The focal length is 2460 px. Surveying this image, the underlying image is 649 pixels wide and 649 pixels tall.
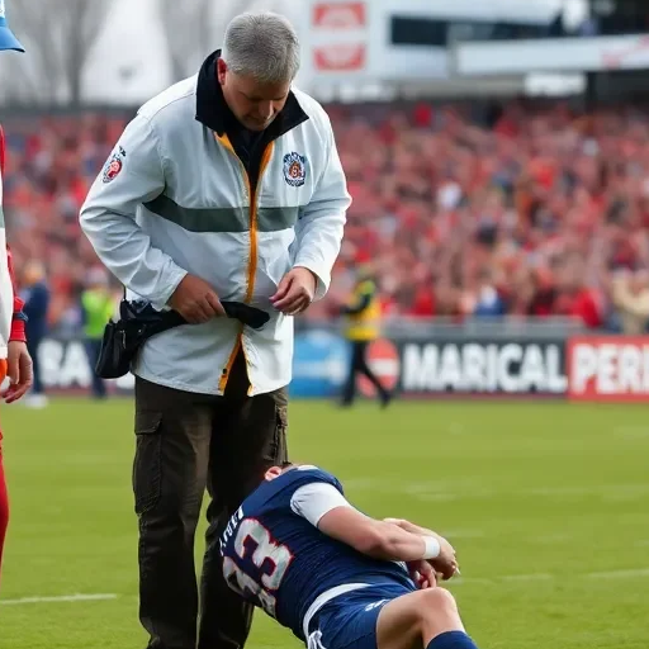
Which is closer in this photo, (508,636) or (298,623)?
(298,623)

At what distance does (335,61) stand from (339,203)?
197 feet

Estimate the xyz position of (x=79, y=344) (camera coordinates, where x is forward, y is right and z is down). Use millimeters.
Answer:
(40792, -4062, 325)

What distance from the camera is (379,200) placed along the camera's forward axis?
51451 mm

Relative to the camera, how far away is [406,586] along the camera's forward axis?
7.59 meters

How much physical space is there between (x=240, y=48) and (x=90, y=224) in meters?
0.86

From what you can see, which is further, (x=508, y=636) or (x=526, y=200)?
(x=526, y=200)

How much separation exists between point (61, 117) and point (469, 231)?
58.0ft

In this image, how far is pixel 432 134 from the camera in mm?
55096

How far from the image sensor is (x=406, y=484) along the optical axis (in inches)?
726

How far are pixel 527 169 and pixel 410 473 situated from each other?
31338 mm

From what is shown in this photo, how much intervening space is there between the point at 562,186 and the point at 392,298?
5930mm

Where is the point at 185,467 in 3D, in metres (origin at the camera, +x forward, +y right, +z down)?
(8.05, -0.45, 0.47)

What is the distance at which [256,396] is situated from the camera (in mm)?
8235

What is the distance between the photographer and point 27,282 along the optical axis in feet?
128

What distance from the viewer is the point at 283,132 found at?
8122mm

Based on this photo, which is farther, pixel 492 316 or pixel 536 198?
pixel 536 198

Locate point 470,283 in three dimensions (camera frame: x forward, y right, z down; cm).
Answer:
(4429, 264, -74)

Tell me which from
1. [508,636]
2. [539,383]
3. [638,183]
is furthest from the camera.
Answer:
[638,183]

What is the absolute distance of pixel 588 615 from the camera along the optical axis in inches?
413

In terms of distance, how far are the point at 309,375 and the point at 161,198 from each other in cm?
2992

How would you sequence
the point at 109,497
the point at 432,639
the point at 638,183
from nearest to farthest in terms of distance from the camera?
the point at 432,639, the point at 109,497, the point at 638,183

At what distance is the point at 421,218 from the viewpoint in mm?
50017
